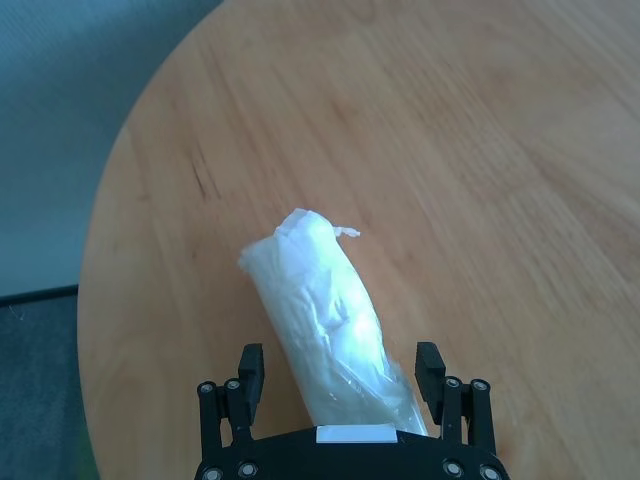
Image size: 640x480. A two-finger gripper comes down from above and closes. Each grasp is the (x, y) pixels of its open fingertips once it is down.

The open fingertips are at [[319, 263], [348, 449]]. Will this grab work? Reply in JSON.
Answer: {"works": false, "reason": "finger_hits_object"}

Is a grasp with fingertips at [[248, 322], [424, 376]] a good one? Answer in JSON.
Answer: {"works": true}

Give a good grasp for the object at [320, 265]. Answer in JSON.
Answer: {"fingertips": [[264, 361], [385, 295]]}

